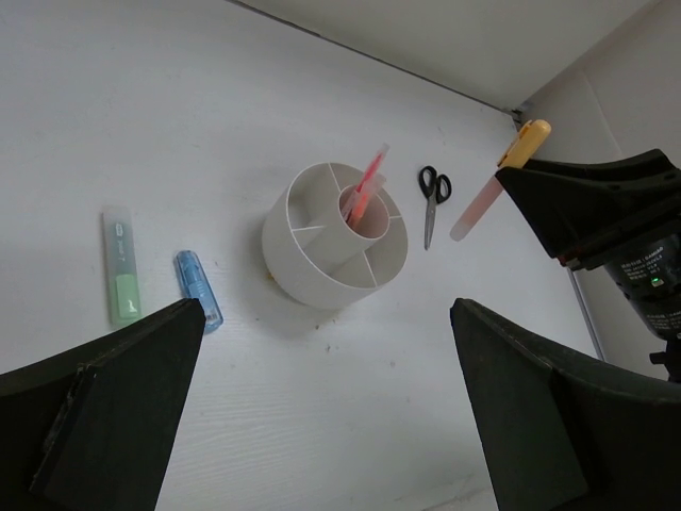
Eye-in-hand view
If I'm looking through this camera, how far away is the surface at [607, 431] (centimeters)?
About 6.3 centimeters
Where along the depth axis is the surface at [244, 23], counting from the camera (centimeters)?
About 60.7 centimeters
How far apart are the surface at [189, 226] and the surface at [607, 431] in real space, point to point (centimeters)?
About 43.1 centimeters
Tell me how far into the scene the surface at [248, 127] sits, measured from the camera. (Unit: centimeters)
About 53.3 centimeters
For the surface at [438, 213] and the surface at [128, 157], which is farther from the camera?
The surface at [438, 213]
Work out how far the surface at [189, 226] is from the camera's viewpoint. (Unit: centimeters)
About 43.9 centimeters
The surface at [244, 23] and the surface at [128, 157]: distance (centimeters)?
About 30.6 centimeters
